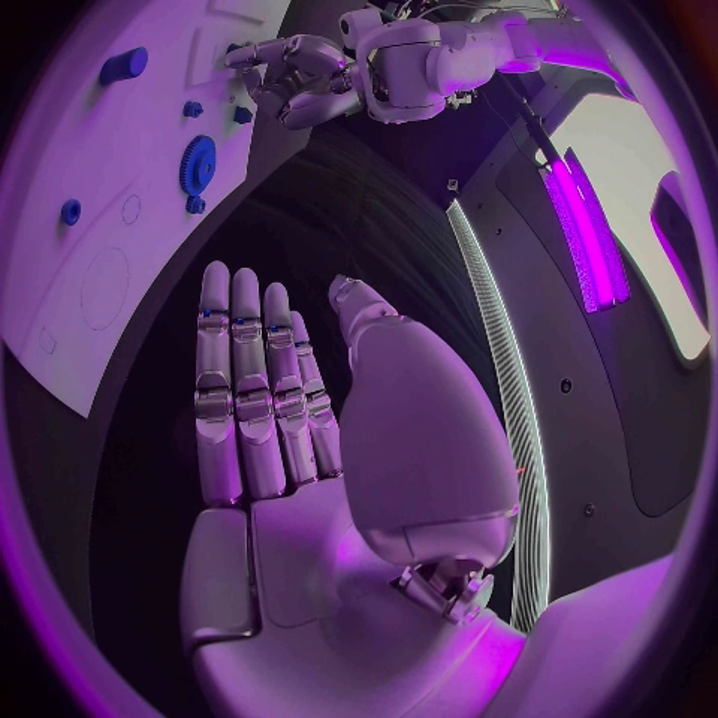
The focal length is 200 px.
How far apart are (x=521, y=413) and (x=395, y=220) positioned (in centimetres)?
133.7

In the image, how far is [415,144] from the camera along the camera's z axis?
2019 mm

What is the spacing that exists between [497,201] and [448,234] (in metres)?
0.673

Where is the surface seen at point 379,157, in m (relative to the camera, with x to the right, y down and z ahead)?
(0.314, -1.960, 1.985)

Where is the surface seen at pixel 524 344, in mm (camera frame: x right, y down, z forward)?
(1215, -79, 1132)

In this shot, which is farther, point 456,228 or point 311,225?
point 456,228

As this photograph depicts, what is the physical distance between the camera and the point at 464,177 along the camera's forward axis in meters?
2.201

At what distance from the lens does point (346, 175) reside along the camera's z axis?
1177 millimetres

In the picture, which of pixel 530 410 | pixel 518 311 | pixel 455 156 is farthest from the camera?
pixel 455 156

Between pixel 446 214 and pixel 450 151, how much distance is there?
2.456ft

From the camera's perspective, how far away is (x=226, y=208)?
11.50 inches

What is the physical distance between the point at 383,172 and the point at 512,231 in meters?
1.353

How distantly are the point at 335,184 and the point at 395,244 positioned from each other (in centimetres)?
46.4

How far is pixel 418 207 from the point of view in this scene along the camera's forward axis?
5.876ft

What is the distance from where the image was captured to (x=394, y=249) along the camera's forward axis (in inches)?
40.96

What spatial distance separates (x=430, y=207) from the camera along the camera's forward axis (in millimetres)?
2109

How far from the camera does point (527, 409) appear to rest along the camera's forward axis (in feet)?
3.275

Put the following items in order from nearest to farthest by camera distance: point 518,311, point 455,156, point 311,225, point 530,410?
1. point 311,225
2. point 530,410
3. point 518,311
4. point 455,156

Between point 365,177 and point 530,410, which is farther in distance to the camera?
point 365,177

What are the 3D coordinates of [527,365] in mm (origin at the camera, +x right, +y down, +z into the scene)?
(1188, 39, 1078)

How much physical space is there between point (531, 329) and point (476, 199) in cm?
170.7

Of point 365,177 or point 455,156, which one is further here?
point 455,156

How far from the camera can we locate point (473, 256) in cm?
180.8
